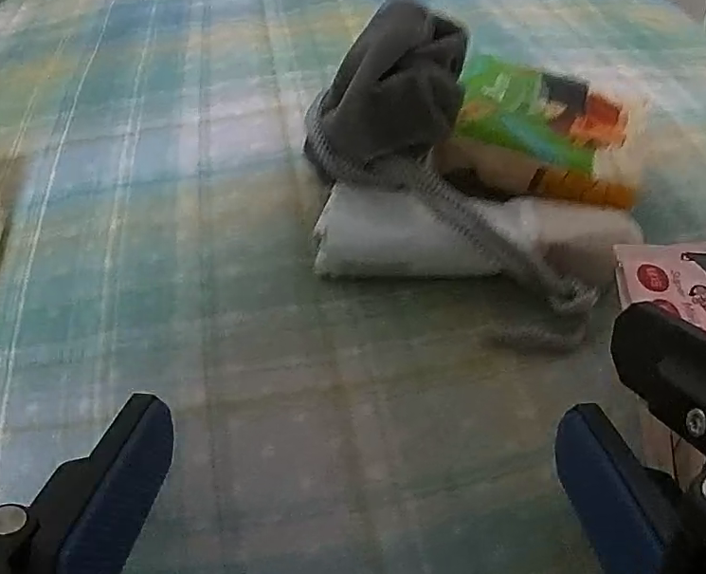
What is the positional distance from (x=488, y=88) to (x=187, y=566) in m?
0.171

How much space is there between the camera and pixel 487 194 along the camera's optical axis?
7.49 inches

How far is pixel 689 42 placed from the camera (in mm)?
278

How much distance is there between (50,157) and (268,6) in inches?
6.08

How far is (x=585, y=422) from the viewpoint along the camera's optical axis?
9.7cm

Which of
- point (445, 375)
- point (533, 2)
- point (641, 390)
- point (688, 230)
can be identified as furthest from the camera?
point (533, 2)

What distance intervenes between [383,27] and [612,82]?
14.5cm

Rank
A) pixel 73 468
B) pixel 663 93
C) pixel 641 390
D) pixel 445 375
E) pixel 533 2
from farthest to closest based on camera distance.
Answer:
pixel 533 2
pixel 663 93
pixel 445 375
pixel 641 390
pixel 73 468

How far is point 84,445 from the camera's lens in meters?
0.135

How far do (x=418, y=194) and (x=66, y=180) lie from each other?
0.137 m

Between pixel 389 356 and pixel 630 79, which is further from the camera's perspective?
pixel 630 79

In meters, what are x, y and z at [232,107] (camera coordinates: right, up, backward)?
(-0.050, 0.074, -0.230)

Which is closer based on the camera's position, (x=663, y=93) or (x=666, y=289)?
(x=666, y=289)

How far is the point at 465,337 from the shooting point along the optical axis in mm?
156

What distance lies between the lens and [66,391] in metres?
0.145

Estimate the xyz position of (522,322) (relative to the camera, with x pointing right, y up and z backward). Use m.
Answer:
(0.047, -0.010, -0.158)

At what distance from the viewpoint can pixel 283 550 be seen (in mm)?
120

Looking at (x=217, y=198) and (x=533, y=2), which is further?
(x=533, y=2)

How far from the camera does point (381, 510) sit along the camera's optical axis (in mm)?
126

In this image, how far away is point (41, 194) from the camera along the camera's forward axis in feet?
0.651

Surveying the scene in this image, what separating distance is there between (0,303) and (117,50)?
16.8 centimetres

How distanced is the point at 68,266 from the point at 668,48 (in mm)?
309

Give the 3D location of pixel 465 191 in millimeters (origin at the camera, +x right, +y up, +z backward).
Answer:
(38, 32, -192)
